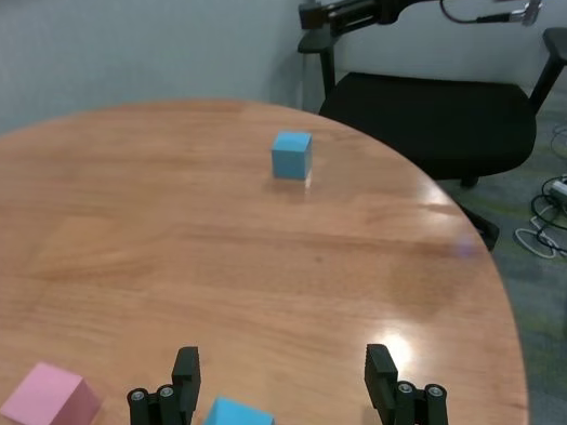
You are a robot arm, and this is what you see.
Q: What does the light blue block at x=293, y=145 measure across? Use a full sentence.
A: A grasp on the light blue block at x=293, y=145 requires a jaw opening of about 1.3 inches.
Q: Is the pink block at x=52, y=407 or is the light blue block at x=293, y=145 the farther one from the camera? Use a full sentence.
A: Comparing the light blue block at x=293, y=145 and the pink block at x=52, y=407, the more distant object is the light blue block.
Q: Kindly provide the distance between the light blue block at x=293, y=145 and the pink block at x=52, y=407. Use a full sentence.
A: distance from the light blue block at x=293, y=145 to the pink block at x=52, y=407 is roughly 10.5 inches
